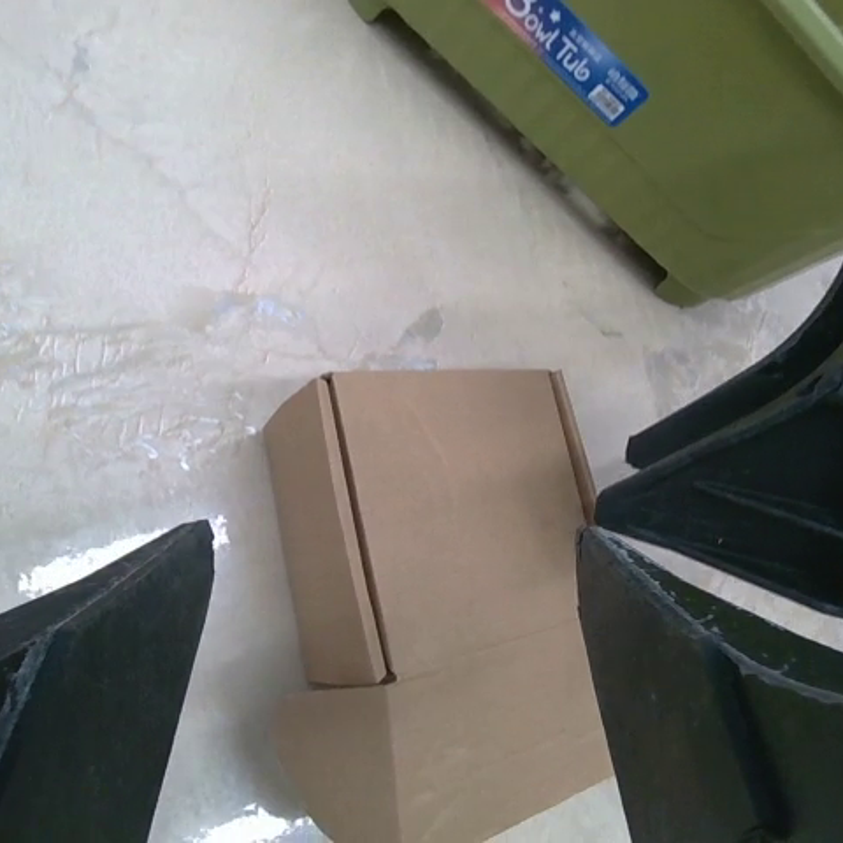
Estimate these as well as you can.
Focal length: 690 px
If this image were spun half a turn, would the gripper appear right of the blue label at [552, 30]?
yes
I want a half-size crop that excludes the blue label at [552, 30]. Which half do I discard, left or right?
right
